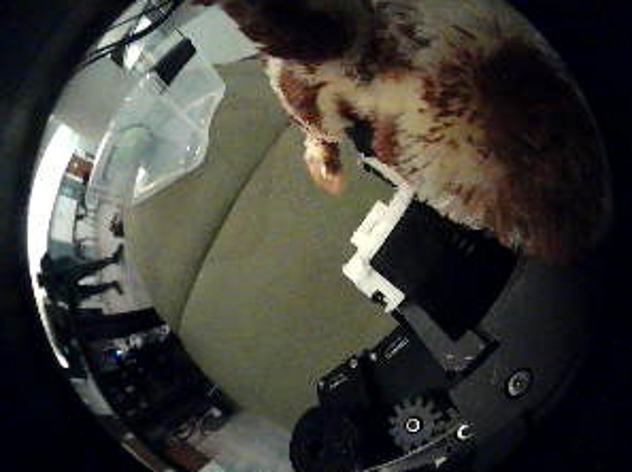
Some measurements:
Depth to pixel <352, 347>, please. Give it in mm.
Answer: 180
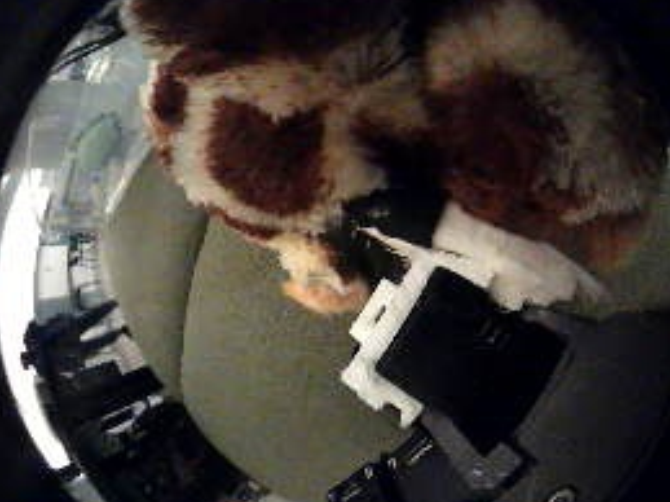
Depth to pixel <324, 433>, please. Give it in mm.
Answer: 95
